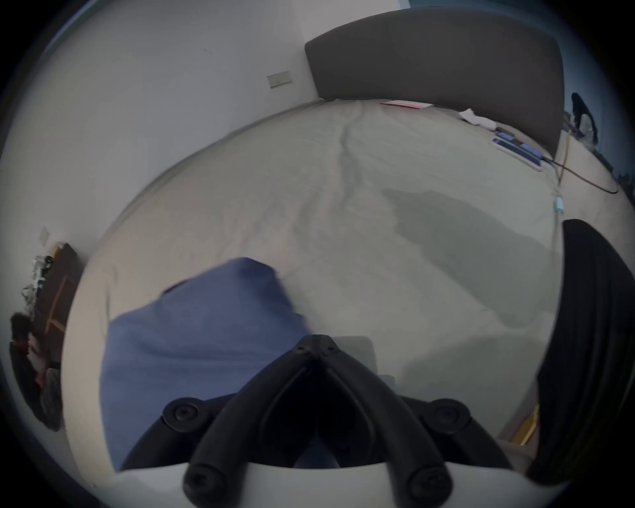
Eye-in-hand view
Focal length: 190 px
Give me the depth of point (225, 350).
roughly 115 millimetres
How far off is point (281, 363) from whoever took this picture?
roughly 71 millimetres
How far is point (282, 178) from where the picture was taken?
roughly 308 millimetres
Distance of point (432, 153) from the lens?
roughly 267 millimetres
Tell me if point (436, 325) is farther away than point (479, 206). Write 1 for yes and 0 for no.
0
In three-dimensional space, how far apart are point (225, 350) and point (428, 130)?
roughly 557 millimetres
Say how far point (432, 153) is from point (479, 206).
roughly 155 millimetres
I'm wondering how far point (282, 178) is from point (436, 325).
roughly 308 millimetres
